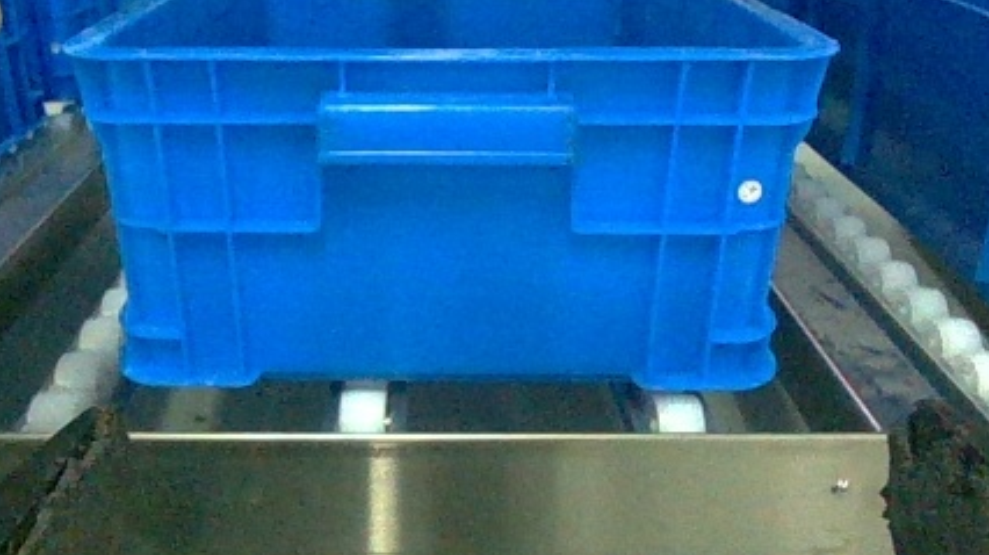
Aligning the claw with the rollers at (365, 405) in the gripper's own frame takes 3.8 cm to the left and 21.6 cm down.
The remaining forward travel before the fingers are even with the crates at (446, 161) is 26.4 cm.
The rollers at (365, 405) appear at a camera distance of 43.7 cm.
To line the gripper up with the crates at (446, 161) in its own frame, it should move 0.2 cm to the left and 9.0 cm down.
